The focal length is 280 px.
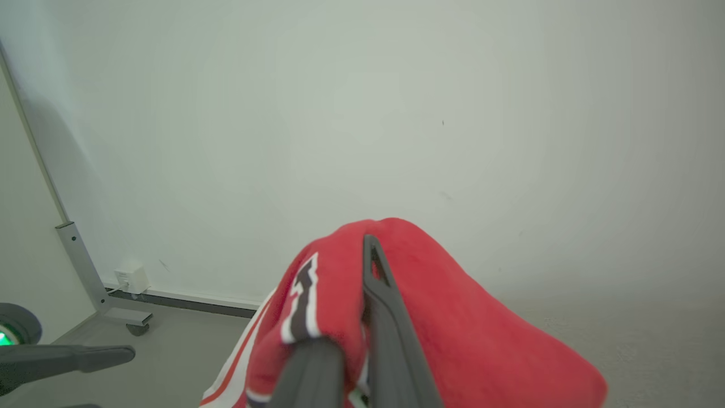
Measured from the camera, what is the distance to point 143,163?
77.3 cm

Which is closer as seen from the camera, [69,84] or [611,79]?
[611,79]

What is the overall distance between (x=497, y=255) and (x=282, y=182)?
1.792 ft

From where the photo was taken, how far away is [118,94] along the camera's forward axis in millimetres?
702

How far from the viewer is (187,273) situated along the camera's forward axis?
910 mm

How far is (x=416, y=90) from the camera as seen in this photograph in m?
0.542

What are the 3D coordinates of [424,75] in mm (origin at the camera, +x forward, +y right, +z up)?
(528, 120, 291)

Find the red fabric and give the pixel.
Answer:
[452, 318]

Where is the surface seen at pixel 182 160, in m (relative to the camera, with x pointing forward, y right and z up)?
(0.736, -0.487, 0.178)

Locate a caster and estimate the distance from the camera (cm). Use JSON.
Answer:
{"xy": [138, 330], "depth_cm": 84.6}

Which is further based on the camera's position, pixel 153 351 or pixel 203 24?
pixel 153 351

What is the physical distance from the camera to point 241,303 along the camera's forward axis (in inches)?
35.24

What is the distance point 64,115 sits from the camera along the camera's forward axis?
774 mm

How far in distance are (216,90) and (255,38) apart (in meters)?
0.153

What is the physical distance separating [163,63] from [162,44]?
1.63 inches

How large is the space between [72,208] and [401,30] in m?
1.214

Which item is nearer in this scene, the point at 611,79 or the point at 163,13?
the point at 611,79

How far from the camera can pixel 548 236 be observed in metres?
0.592

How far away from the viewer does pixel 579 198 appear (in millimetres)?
546
